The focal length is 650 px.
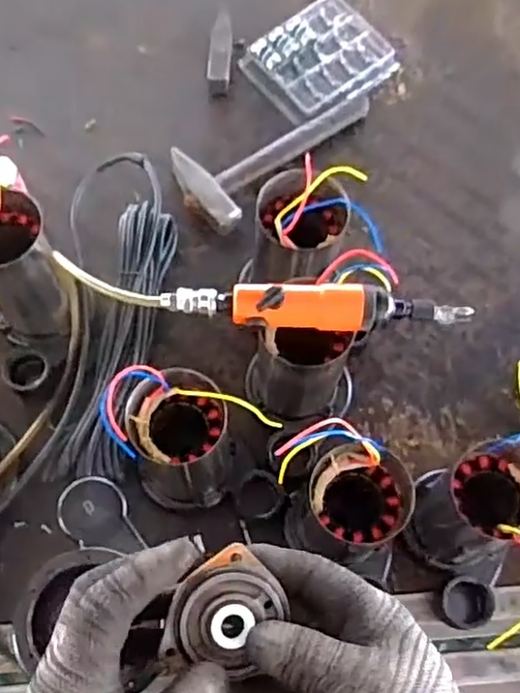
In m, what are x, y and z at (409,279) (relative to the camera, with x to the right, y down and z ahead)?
(0.185, -0.070, 0.862)

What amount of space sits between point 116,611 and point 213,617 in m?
0.052

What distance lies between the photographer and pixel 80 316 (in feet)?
2.515

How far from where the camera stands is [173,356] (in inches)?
31.31

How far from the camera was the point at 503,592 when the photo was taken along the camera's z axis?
66.6 cm

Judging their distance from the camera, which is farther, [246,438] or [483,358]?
[483,358]

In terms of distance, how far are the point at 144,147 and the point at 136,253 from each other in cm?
22.2

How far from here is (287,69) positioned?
3.191 feet

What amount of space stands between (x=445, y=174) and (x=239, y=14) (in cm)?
36.4

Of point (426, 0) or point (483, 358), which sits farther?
point (426, 0)

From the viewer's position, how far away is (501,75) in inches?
39.42

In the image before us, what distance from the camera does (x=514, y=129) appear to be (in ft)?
3.256

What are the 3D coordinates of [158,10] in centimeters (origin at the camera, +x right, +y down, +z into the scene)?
(-14.5, -44.0, 101.5)

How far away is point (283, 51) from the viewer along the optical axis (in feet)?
3.206

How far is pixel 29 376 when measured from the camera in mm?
754

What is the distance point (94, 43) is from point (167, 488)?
64.7cm

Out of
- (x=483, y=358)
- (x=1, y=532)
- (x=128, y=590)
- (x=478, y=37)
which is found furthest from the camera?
(x=478, y=37)

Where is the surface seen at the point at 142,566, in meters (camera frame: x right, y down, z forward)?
(-0.054, 0.104, 0.281)

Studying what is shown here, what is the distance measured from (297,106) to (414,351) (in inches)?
14.70

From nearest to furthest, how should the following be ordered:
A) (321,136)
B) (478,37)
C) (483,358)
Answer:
1. (483,358)
2. (321,136)
3. (478,37)

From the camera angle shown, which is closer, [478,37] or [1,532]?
[1,532]

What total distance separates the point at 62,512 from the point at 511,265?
2.151 feet

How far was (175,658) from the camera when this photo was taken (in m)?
0.294
